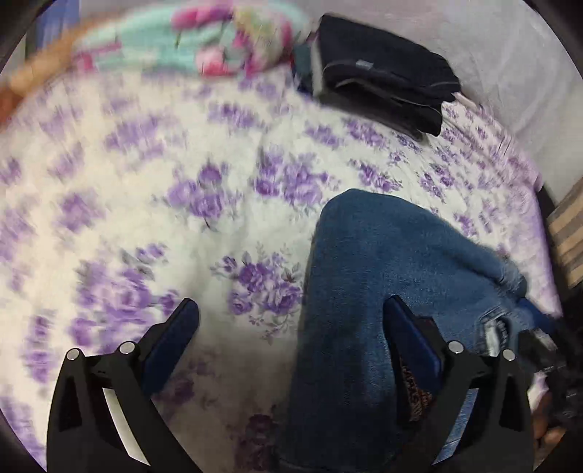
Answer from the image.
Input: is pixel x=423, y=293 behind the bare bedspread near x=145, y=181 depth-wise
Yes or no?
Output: no
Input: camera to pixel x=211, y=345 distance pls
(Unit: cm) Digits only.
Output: 10.2
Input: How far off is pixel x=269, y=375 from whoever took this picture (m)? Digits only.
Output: 0.105
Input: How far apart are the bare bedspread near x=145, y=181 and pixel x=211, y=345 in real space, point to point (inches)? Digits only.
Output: 4.5
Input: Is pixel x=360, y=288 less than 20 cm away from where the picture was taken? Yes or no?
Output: yes
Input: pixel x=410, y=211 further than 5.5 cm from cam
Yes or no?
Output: yes
